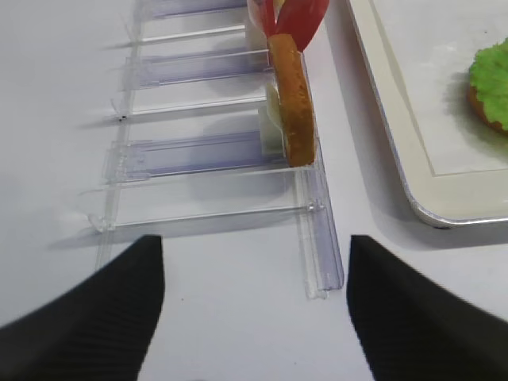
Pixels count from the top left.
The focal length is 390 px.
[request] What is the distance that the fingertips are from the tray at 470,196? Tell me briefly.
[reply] Close to 23.8 cm.
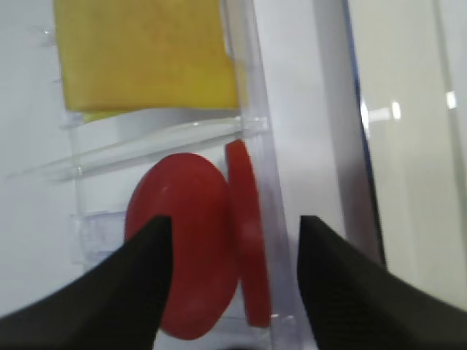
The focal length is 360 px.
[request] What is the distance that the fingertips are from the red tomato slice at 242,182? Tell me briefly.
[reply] Close to 2.4 cm.
